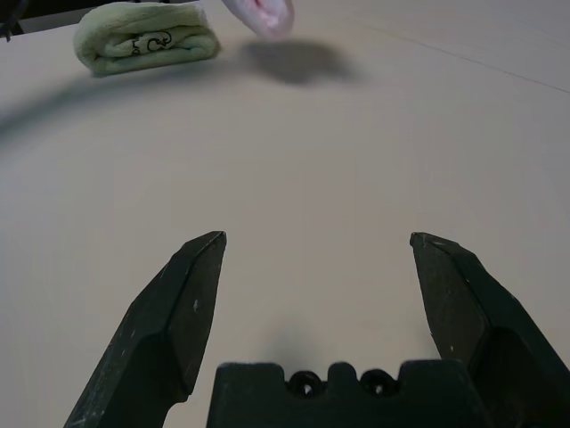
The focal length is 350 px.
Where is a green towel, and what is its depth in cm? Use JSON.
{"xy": [121, 37], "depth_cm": 46.3}
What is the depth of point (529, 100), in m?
0.365
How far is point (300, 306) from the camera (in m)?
0.193
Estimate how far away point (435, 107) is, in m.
0.359
